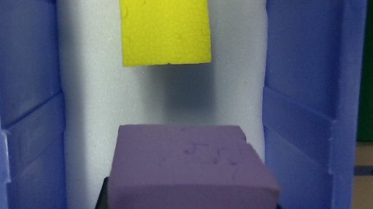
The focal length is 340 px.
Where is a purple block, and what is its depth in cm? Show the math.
Pixel: (193, 190)
Opposite edges: (108, 186), (278, 186)
Span in the image = 278 - 108 = 170 px
Real span: about 6.1 cm
Depth = focal length * real span / span in the image = 340 * 6.1 / 170 = 12.2 cm
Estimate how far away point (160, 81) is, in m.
0.283
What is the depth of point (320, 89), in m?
0.198
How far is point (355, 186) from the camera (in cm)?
32.8
